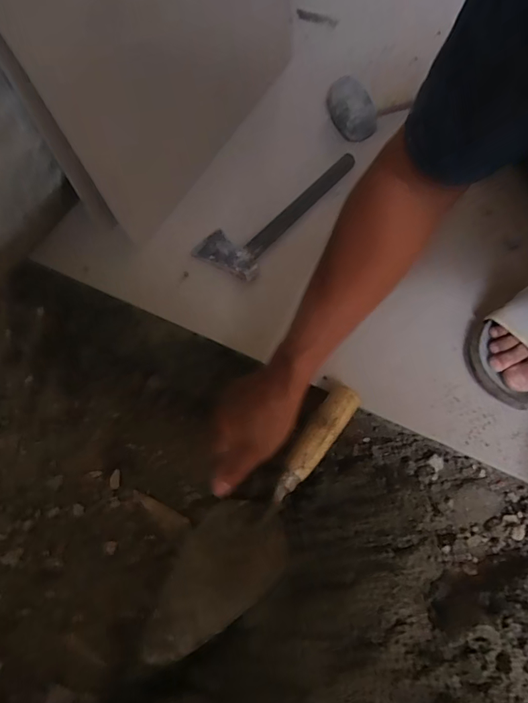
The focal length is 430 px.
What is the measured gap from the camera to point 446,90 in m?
0.273

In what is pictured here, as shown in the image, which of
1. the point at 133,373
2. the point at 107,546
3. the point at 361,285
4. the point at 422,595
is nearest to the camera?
the point at 361,285

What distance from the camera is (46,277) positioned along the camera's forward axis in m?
0.562

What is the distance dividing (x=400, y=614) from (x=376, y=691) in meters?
0.063

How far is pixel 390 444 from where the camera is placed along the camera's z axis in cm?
49.8

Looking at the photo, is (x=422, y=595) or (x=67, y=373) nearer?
(x=422, y=595)

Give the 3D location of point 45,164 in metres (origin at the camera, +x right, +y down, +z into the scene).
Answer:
(-0.265, -0.227, 0.519)

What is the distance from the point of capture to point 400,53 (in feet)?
2.596

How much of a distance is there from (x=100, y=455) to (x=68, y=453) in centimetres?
3.6

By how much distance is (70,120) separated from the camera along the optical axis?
0.465 m

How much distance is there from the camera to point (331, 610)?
0.390m

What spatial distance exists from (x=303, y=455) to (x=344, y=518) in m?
0.079

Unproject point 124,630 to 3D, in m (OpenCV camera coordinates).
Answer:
(-0.135, 0.270, 0.415)

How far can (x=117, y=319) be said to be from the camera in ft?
1.804

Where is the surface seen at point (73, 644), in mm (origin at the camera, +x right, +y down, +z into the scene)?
(-184, 283, 412)

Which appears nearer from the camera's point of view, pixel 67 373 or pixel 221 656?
pixel 221 656

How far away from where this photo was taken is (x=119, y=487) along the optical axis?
0.473 metres

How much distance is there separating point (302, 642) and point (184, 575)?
12.0cm

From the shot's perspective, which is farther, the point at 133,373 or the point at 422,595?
the point at 133,373

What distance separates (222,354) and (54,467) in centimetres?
22.9

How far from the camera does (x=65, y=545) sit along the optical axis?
45.6 centimetres

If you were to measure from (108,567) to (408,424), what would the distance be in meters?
0.358

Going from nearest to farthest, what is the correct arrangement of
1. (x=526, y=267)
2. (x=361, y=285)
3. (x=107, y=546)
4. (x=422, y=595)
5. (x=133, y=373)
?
(x=361, y=285) < (x=422, y=595) < (x=107, y=546) < (x=133, y=373) < (x=526, y=267)
